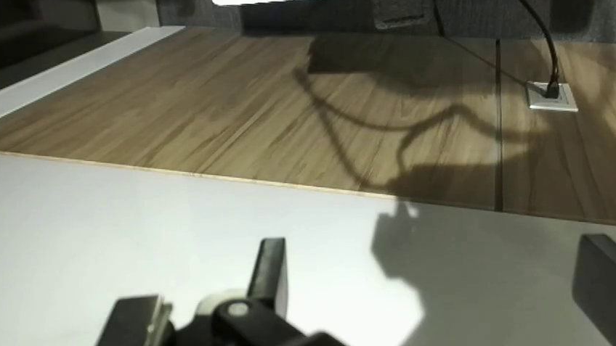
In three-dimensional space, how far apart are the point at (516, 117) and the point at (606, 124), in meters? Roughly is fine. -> roughly 0.15 meters
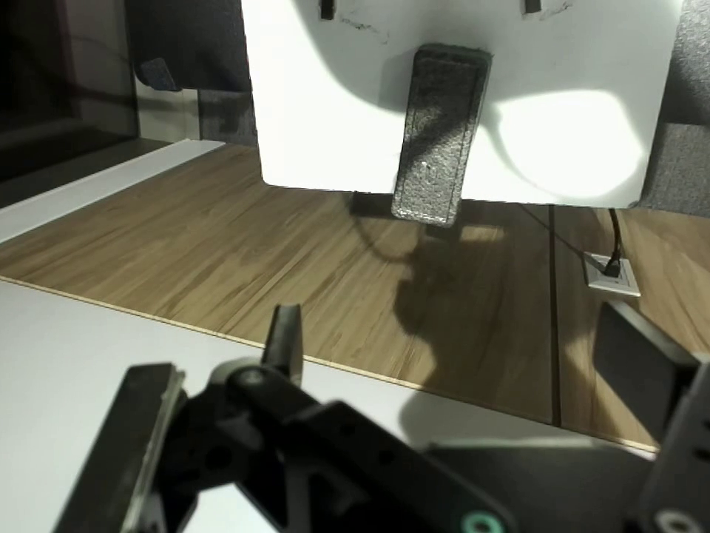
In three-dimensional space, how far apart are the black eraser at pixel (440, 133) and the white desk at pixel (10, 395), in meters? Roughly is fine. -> roughly 0.55 meters
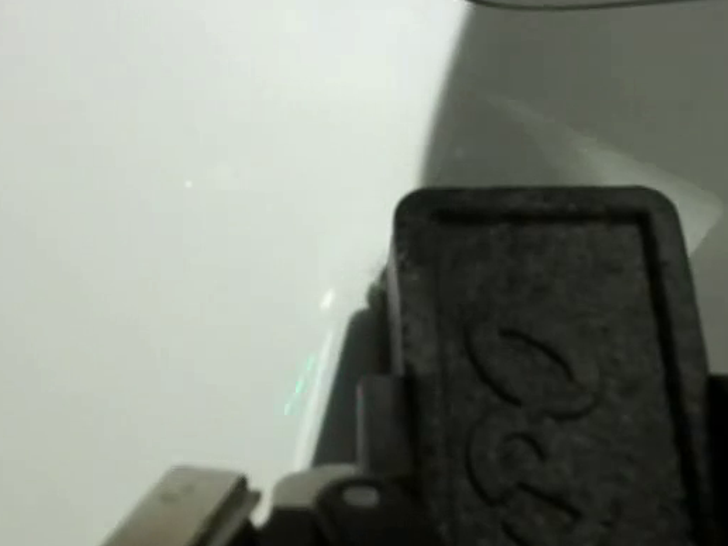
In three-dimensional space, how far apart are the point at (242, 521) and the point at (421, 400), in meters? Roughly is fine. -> roughly 0.05 meters
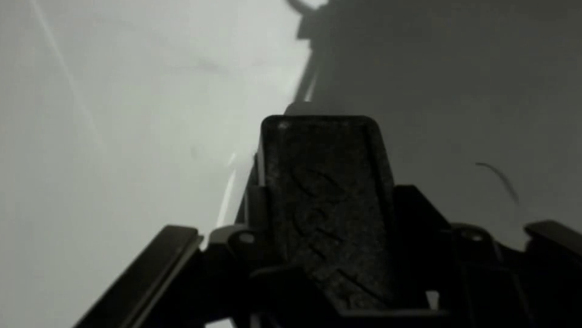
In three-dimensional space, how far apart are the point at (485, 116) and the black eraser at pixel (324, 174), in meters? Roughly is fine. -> roughly 0.14 meters
